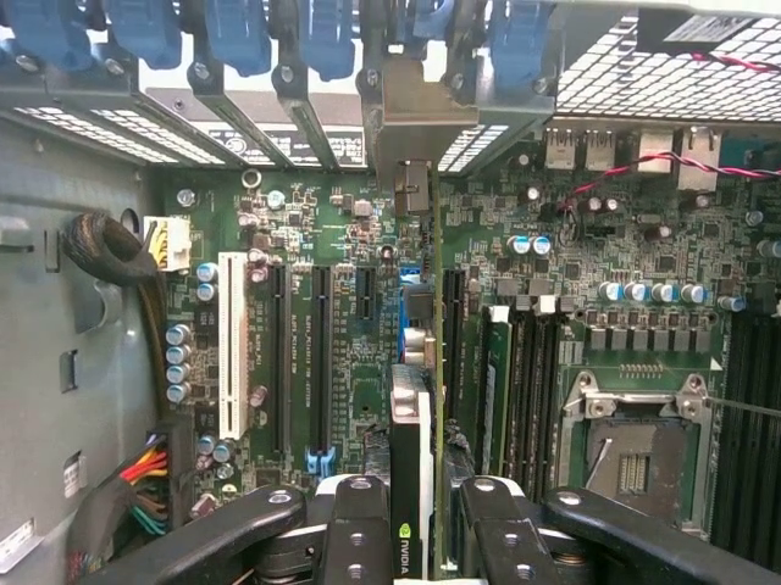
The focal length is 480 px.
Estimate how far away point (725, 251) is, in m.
0.231
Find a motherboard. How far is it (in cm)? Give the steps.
Pixel: (592, 301)
Endpoints: (169, 304), (729, 347)
Apparent span = √((729 − 169)² + (347 − 304)²) = 562 px
True span ≈ 27.4 cm
Distance = focal length × true span ÷ apparent span = 480 × 27.4 ÷ 562 = 23.4 cm
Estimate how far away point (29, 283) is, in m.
0.150
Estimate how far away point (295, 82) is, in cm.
11.5
